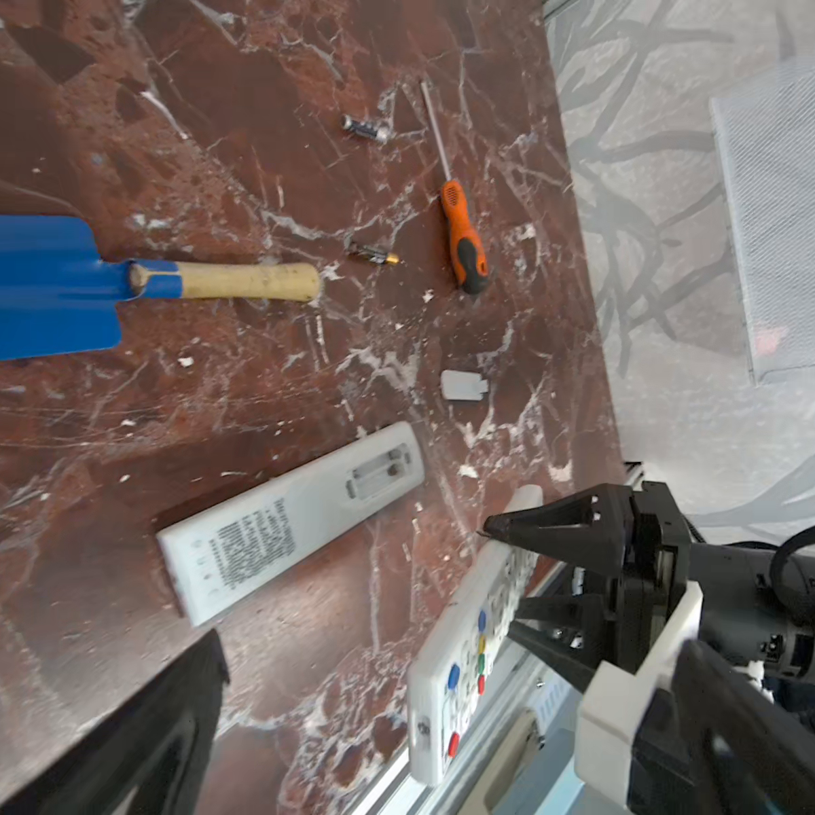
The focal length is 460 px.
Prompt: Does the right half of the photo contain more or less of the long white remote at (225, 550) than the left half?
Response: Less

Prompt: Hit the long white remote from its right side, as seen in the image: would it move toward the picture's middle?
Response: No

